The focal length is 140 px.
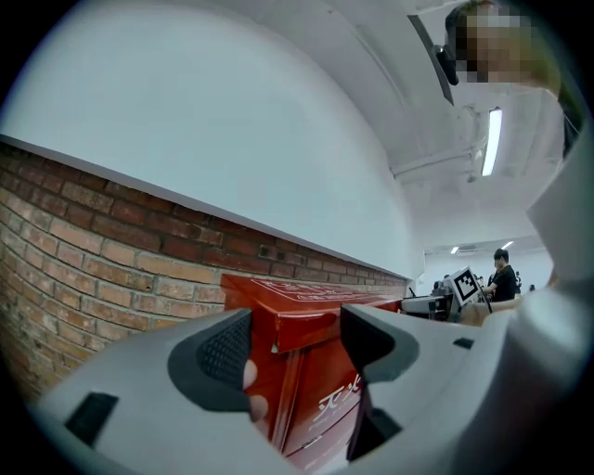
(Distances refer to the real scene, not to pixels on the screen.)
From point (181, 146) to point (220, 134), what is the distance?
0.114 metres

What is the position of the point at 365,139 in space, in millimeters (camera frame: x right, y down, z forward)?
(649, -940, 1098)

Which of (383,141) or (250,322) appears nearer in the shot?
(250,322)

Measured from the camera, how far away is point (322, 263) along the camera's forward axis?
2.333ft

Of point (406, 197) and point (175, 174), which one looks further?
point (406, 197)

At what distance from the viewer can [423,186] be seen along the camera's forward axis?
217.4cm

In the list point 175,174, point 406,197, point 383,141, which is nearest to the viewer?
point 175,174

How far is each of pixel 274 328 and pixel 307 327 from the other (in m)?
0.028

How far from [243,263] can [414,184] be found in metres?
3.256

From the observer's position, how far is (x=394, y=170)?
1.634 metres

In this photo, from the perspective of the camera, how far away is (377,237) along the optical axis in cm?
95.4

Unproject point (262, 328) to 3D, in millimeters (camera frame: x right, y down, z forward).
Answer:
(-29, 77, 104)

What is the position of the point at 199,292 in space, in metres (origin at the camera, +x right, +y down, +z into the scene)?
(-0.294, 0.165, 0.354)

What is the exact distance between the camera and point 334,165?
657 mm

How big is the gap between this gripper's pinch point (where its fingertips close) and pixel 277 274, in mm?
444

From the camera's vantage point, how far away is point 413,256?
256.8 centimetres

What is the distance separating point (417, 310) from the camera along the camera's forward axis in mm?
203

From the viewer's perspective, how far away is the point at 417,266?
247.0 centimetres

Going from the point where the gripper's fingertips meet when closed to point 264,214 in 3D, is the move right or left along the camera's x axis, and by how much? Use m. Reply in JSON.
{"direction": "left", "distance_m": 0.099}

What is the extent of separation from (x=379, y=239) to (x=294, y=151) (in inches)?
34.43

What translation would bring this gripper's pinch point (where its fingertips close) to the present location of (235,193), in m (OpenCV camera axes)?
(-0.167, -0.168, 0.224)

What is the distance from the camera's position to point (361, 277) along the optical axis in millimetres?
994

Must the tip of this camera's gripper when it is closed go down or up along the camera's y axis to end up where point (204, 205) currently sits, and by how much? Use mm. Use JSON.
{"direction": "up", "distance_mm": 131}

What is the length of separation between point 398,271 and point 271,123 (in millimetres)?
1835

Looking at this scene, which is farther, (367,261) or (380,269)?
(380,269)

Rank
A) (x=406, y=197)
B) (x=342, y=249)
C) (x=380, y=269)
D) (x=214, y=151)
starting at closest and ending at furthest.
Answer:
(x=214, y=151)
(x=342, y=249)
(x=380, y=269)
(x=406, y=197)

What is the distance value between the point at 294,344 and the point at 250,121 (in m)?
0.561
